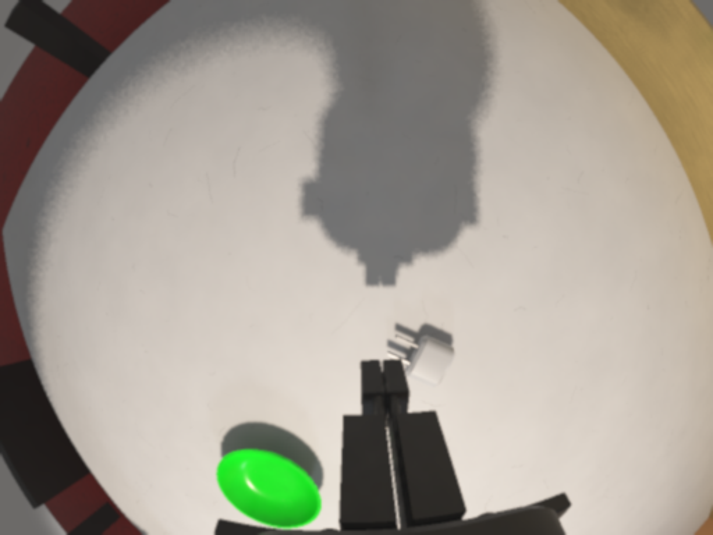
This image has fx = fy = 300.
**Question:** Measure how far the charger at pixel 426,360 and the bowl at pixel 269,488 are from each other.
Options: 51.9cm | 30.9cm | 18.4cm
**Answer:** 18.4cm

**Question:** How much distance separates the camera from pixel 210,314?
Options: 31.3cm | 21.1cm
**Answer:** 21.1cm

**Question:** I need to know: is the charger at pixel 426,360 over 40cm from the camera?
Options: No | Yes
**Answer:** No

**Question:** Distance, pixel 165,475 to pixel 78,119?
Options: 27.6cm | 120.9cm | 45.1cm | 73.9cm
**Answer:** 45.1cm

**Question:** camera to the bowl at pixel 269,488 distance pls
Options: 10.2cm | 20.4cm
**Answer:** 20.4cm

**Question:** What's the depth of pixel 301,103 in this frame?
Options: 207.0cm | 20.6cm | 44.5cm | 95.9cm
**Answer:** 20.6cm

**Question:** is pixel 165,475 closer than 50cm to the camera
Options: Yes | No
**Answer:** Yes

